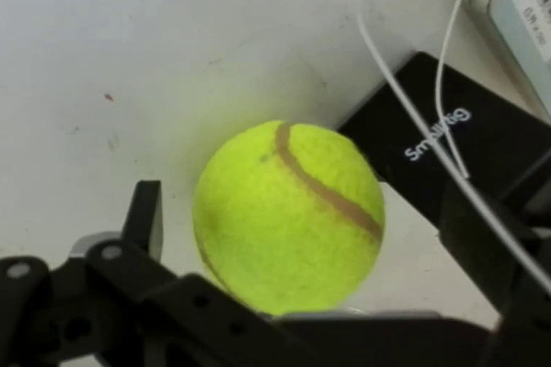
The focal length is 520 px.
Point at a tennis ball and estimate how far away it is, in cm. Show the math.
Pixel: (290, 199)
Edge pixels: (193, 217), (383, 217)
Size in the image = 383 - 193 = 190 px
Actual size ≈ 5.9 cm
Depth = focal length * actual size / size in the image = 520 * 5.9 / 190 = 16.1 cm
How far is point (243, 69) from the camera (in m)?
0.171
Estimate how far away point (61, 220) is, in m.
0.174
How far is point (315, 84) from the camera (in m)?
0.188
